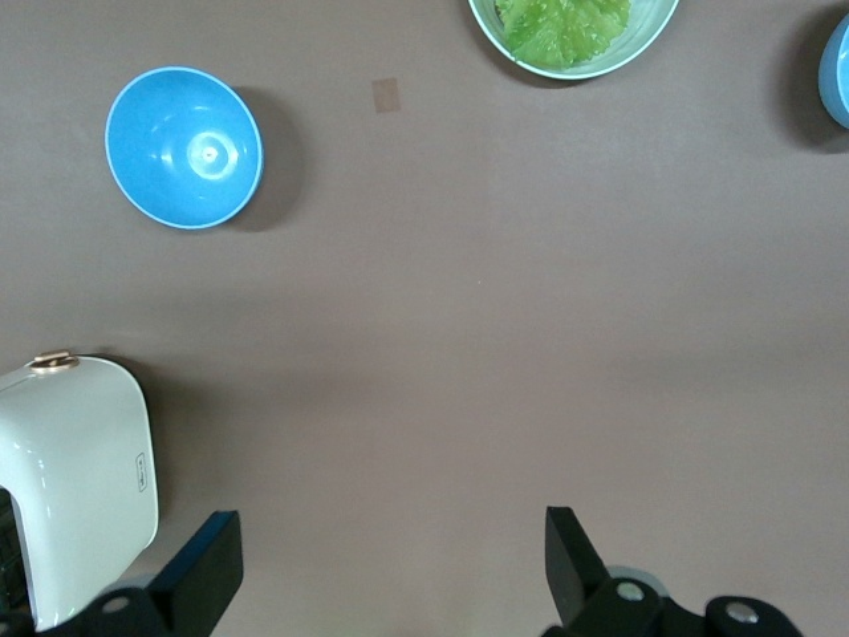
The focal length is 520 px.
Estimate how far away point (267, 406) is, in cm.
55.7
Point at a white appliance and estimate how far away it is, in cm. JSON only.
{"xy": [77, 474], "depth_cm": 44.0}
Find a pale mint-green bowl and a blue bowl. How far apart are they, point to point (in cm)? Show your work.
Pale mint-green bowl: pixel (629, 49), depth ≈ 45.6 cm
Blue bowl: pixel (183, 145), depth ≈ 48.5 cm
Gap across the image ≈ 41.9 cm
Depth gap = 48.5 - 45.6 = 2.9 cm
Straight-line distance = √(gap across the image² + depth gap²) = √(41.9² + 2.9²) = 42.0 cm
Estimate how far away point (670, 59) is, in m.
0.48
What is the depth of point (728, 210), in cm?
51.4
